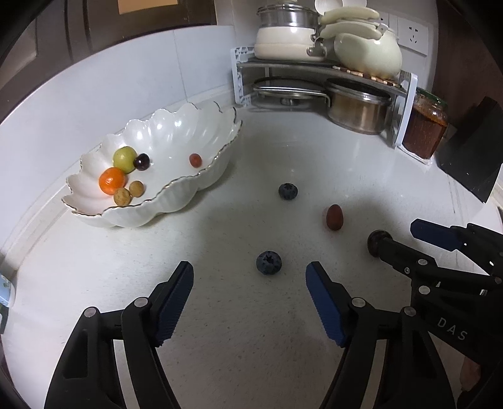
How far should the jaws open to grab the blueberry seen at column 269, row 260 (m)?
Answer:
0.022 metres wide.
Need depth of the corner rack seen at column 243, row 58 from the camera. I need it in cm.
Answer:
Around 36.3 centimetres.
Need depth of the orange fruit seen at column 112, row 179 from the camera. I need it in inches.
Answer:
It's about 9.3 inches away.
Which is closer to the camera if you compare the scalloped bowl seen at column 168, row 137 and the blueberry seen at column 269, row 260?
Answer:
It looks like the blueberry is nearer.
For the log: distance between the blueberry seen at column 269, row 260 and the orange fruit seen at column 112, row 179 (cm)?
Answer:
They're about 25.4 centimetres apart.
